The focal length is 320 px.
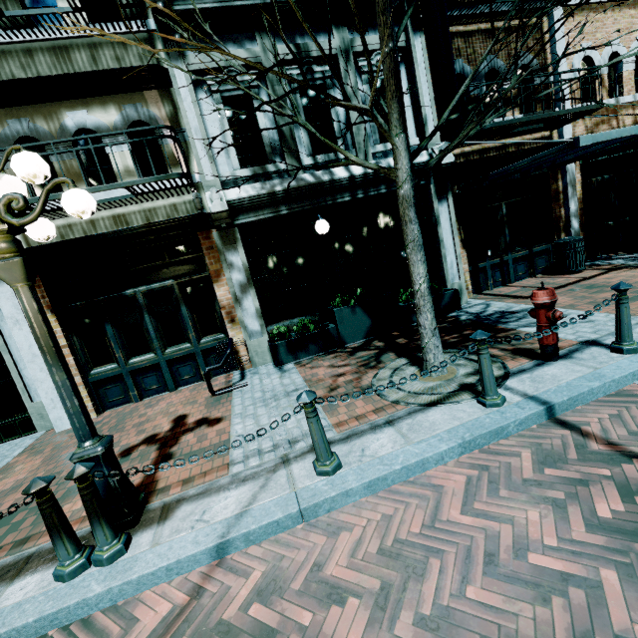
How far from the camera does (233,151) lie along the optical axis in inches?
258

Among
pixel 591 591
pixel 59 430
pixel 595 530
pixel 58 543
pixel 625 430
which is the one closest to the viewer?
pixel 591 591

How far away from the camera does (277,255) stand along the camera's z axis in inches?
278

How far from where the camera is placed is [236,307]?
22.4 ft

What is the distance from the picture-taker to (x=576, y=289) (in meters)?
7.07

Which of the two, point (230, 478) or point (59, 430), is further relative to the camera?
point (59, 430)

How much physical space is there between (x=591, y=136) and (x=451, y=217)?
2.79 m

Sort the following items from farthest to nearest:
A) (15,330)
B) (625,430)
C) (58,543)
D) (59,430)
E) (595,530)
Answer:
(59,430) → (15,330) → (625,430) → (58,543) → (595,530)

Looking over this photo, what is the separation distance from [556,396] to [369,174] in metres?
5.49

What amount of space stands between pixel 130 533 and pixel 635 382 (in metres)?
5.43

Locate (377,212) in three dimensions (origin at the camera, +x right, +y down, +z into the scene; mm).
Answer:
(1370, -2493, 7492)

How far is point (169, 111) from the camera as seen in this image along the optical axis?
20.9 ft

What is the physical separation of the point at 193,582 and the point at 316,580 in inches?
39.4

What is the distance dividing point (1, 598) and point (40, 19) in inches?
345

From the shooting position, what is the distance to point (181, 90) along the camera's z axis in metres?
6.05

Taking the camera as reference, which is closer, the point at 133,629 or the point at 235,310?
the point at 133,629

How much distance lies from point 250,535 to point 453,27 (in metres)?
10.6

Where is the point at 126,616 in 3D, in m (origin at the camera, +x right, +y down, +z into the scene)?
(-1.42, 2.20, 2.35)

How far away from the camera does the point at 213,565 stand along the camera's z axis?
2.59 meters

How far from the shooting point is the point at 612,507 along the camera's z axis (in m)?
2.26

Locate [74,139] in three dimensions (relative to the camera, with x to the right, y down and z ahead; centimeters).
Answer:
(-380, -279, 495)

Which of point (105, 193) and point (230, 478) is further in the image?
point (105, 193)

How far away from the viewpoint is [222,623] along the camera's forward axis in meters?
2.14
